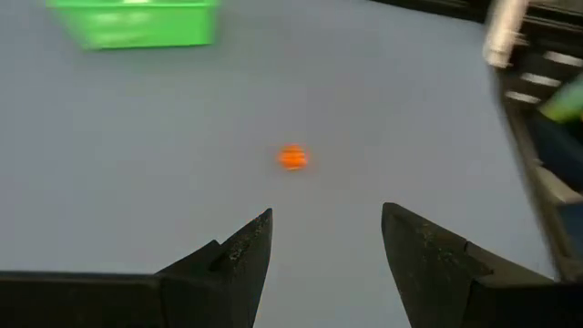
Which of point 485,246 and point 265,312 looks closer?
point 265,312

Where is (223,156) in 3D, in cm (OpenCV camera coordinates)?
(-6.5, -1.0, 27.4)

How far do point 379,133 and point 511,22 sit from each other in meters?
0.268

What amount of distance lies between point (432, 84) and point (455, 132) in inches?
3.03

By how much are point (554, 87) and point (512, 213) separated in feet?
1.332

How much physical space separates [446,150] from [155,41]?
1.126 feet

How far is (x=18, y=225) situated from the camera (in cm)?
21.8

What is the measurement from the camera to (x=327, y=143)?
0.298m

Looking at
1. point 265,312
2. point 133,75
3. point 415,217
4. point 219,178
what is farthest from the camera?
point 133,75

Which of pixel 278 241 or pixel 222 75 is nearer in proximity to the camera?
pixel 278 241

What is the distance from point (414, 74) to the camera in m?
0.376

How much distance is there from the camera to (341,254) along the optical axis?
24.0cm

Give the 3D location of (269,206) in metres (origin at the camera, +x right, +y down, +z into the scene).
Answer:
(-0.021, 0.034, 0.254)

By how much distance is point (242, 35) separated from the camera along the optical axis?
0.374 metres

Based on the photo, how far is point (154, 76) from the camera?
1.038 feet

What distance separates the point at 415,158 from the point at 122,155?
0.282m

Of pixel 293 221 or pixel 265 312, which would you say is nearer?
pixel 265 312

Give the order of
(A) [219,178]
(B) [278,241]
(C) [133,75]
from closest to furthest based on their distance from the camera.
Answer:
(B) [278,241] → (A) [219,178] → (C) [133,75]

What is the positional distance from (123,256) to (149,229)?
0.084 feet

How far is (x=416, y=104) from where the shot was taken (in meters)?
0.348

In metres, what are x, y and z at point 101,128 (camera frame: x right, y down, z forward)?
(-0.180, -0.035, 0.273)

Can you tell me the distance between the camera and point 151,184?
0.821ft

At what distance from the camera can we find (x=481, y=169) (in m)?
0.309
